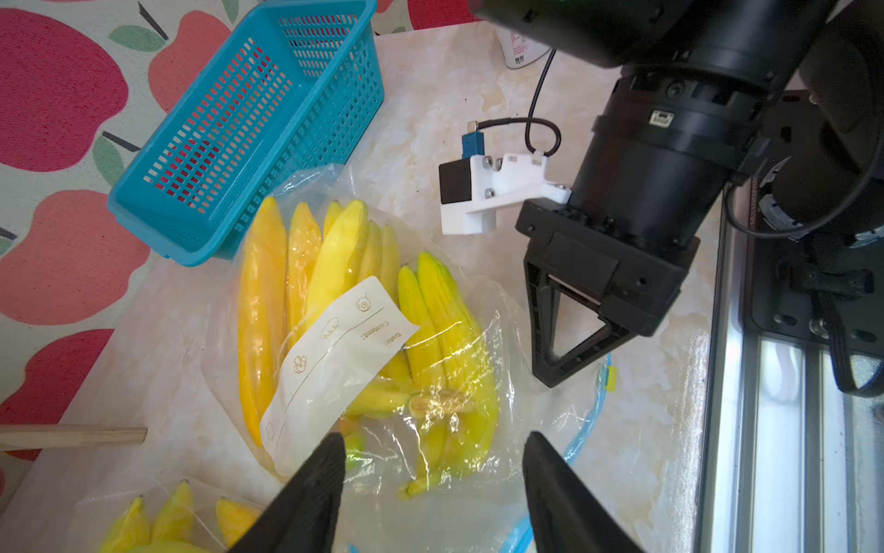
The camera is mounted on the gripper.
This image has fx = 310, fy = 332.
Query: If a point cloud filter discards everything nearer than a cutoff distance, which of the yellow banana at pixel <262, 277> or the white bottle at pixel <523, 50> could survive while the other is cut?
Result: the white bottle
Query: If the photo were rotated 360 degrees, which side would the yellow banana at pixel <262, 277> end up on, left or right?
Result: left
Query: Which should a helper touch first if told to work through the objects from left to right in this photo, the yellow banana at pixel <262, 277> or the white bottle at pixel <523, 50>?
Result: the yellow banana
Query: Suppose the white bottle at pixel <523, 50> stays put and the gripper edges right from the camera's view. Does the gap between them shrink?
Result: yes
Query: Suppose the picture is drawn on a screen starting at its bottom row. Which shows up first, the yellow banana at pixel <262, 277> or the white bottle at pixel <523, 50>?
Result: the yellow banana
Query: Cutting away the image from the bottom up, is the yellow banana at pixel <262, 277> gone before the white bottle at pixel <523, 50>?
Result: yes
